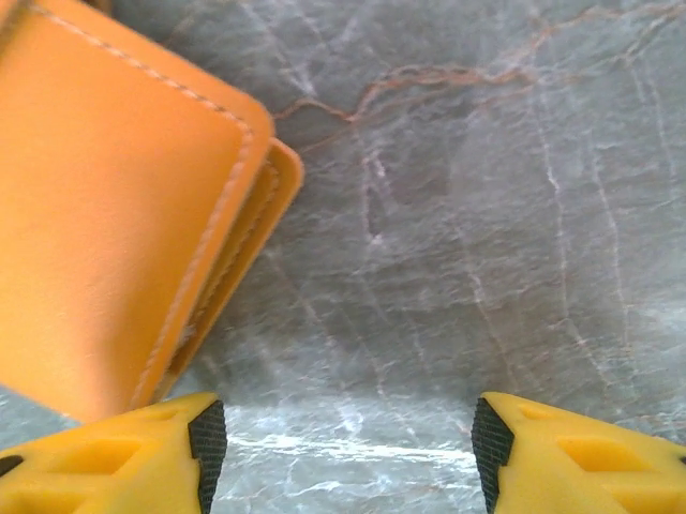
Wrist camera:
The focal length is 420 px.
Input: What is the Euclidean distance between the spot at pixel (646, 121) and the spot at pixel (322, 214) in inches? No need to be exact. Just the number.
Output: 2
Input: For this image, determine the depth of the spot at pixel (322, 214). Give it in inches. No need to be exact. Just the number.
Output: 3
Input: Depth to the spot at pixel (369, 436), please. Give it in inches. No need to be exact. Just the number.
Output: 4
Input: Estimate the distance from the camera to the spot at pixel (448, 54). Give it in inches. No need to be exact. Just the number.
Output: 3
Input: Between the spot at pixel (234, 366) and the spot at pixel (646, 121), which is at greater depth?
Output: spot at pixel (234, 366)
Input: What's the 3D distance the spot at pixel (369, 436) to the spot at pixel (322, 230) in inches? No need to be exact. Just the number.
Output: 2
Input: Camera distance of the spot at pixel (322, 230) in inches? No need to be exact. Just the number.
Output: 3
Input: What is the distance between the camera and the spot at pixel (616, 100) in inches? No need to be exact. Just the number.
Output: 3
